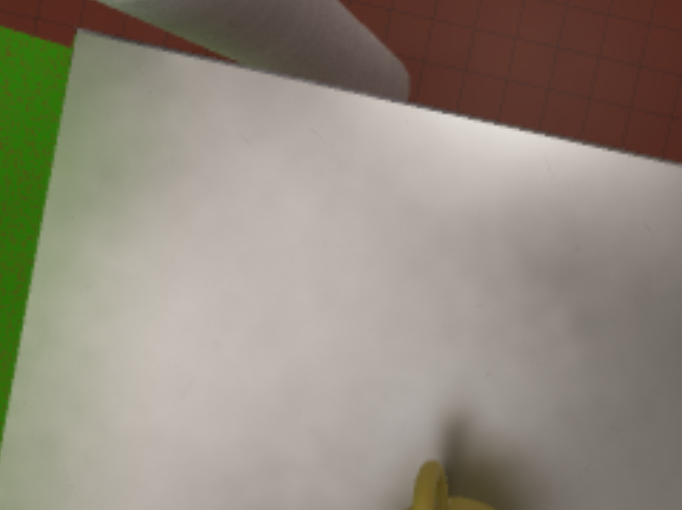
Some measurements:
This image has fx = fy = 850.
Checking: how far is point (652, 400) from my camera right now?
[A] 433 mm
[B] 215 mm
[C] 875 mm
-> [A] 433 mm
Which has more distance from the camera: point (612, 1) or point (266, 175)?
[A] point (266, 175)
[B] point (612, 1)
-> [B] point (612, 1)
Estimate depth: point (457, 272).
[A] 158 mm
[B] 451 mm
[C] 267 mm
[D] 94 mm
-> [B] 451 mm
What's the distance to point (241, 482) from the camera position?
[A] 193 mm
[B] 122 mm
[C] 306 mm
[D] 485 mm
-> [D] 485 mm
